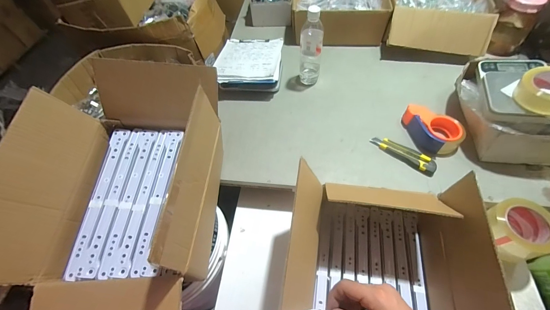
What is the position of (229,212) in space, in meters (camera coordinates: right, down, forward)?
(-0.127, 0.160, 0.698)

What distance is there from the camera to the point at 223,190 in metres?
0.693

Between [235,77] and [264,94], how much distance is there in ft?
0.336

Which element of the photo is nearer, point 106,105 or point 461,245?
point 461,245

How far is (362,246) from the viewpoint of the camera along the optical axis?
593 millimetres

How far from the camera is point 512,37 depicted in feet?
2.734

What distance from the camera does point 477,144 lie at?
62.1cm

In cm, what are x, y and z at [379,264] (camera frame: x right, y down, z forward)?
(23.7, 24.8, 57.1)

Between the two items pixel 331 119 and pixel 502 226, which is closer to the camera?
pixel 502 226

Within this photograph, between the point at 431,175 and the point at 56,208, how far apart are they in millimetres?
788

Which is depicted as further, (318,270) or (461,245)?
(318,270)

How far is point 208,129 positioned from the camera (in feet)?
1.624

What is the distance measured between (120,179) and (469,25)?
1.070m

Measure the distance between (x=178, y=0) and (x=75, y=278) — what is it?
113.9 centimetres

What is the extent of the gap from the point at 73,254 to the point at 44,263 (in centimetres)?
3.9

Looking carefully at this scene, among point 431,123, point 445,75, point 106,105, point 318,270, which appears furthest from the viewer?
point 445,75

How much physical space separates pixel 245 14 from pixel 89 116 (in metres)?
0.817

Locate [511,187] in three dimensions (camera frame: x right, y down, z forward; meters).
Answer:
(0.546, 0.074, 0.580)

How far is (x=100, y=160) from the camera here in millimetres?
519

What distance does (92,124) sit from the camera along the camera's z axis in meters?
0.507

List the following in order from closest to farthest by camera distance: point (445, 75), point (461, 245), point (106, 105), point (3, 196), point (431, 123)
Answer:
point (3, 196)
point (461, 245)
point (106, 105)
point (431, 123)
point (445, 75)

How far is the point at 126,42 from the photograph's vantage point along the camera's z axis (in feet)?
2.859

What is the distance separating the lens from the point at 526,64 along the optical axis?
649mm
